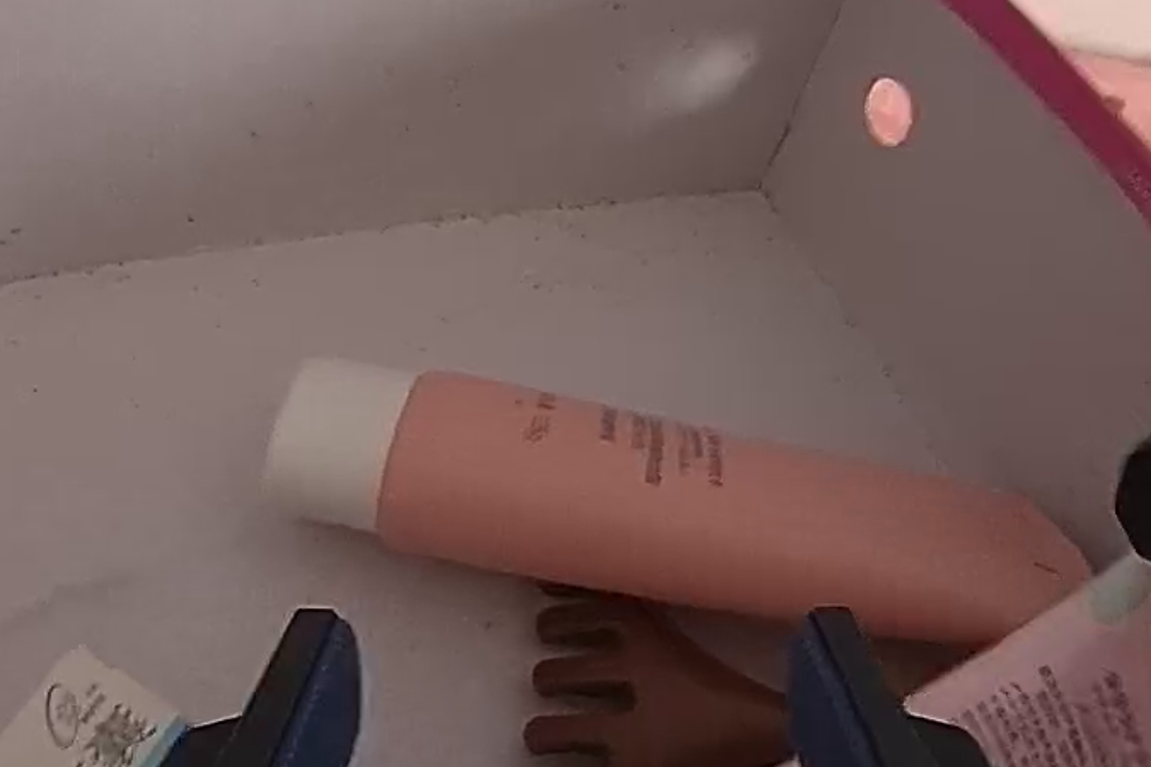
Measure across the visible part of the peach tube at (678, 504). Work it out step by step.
Actual size ≈ 3.4 cm
Endpoints: (660, 599), (695, 424)
Apparent size = √((695 − 660)² + (599 − 424)²) = 178 px
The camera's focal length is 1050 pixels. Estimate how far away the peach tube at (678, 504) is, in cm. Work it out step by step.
Distance = focal length × actual size / apparent size = 1050 × 3.4 / 178 = 20.1 cm
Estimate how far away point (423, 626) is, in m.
0.205
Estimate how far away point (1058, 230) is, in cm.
21.9
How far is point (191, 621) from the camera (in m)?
0.194
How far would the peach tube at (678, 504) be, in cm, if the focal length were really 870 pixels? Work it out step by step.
Distance = focal length × actual size / apparent size = 870 × 3.4 / 178 = 16.6 cm
